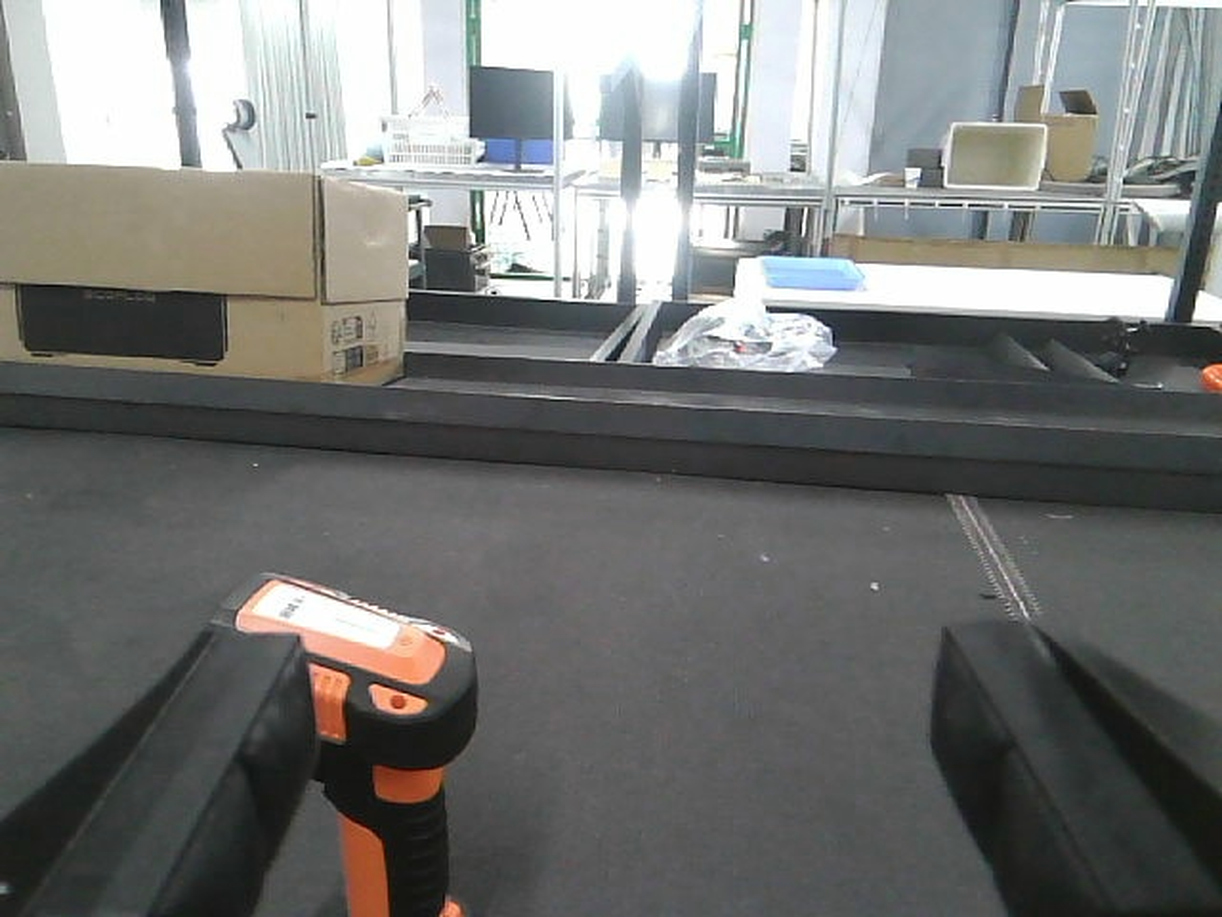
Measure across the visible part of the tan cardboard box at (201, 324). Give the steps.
True span: about 8.6 cm
Endpoints: (200, 372), (203, 296)
Apparent span = sqrt((203 - 200)^2 + (372 - 296)^2) = 76 px
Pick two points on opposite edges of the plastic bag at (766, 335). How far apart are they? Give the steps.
True span: about 27.7 cm
Endpoints: (678, 331), (830, 339)
Apparent span = sqrt((830 - 678)^2 + (339 - 331)^2) = 152 px
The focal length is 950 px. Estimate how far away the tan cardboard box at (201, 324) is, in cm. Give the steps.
Distance = focal length * true span / apparent span = 950 * 8.6 / 76 = 107.5 cm
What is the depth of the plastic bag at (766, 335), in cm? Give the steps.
Distance = focal length * true span / apparent span = 950 * 27.7 / 152 = 173.1 cm
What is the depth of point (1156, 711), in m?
0.088
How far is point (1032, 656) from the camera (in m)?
0.102
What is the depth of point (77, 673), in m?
0.649
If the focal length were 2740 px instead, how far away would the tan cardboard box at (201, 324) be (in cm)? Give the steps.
Distance = focal length * true span / apparent span = 2740 * 8.6 / 76 = 310.1 cm
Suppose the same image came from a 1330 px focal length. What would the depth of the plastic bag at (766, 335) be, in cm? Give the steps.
Distance = focal length * true span / apparent span = 1330 * 27.7 / 152 = 242.4 cm
